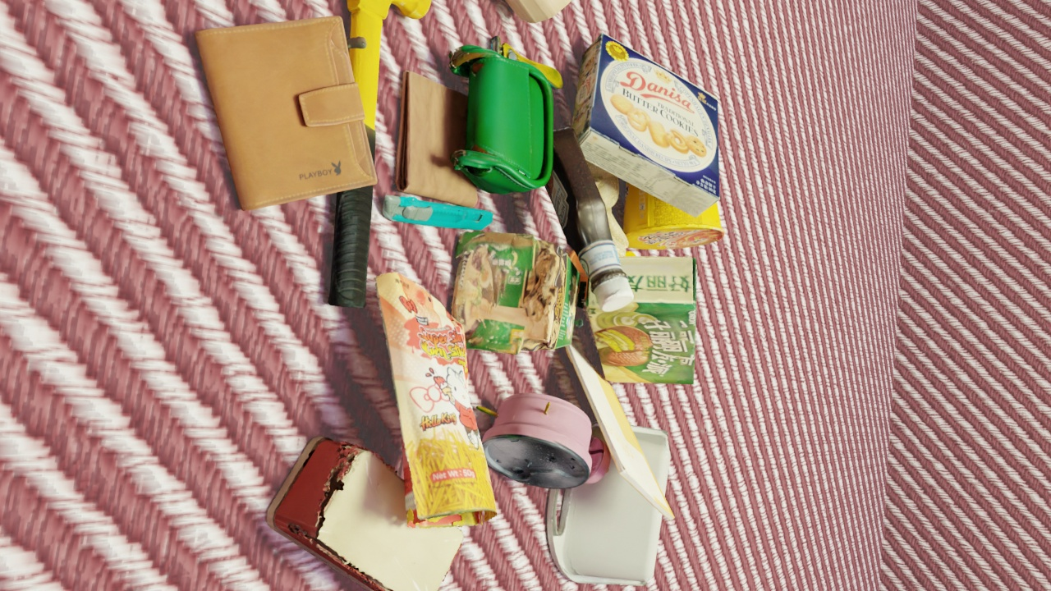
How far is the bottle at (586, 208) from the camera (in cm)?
77.4
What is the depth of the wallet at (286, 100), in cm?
57.2
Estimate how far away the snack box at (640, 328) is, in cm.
87.8
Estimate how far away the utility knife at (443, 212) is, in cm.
72.7
